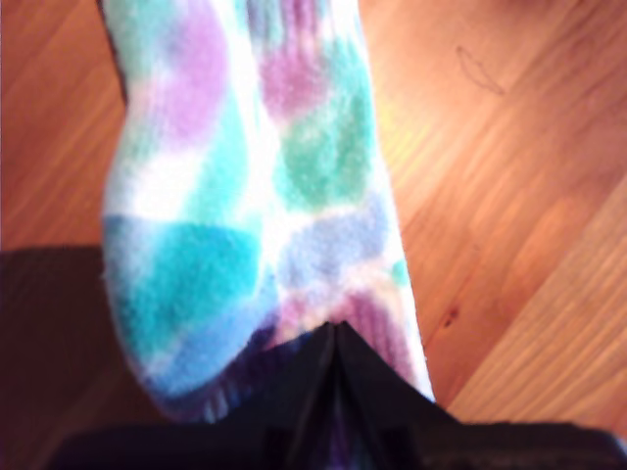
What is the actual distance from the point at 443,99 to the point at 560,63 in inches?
1.36

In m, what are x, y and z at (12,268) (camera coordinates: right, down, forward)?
(-0.081, 0.006, 0.116)

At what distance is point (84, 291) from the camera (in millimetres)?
119

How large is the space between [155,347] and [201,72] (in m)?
0.076

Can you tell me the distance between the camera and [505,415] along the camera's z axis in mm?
139

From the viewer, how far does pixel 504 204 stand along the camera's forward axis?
0.128 m

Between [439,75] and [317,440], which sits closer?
[317,440]

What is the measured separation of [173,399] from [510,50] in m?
0.133

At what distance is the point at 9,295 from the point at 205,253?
0.169ft

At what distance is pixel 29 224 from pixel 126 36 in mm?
55

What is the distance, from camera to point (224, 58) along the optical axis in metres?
0.121

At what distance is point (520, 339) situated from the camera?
0.444ft

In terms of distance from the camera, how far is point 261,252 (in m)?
0.123

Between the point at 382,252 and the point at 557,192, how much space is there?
0.054 metres

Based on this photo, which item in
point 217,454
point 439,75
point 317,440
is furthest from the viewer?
point 439,75

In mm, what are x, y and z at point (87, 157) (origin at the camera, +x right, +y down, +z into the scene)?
(-60, -22, 113)

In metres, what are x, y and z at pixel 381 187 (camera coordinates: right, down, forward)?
(0.016, -0.016, 0.124)

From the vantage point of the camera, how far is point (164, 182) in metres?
0.122

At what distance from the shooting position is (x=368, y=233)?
126 millimetres

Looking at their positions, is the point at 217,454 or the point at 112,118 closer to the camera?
the point at 217,454

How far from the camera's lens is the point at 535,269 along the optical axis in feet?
0.434

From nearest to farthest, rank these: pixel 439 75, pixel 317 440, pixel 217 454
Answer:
pixel 217 454 < pixel 317 440 < pixel 439 75

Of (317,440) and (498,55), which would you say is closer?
(317,440)
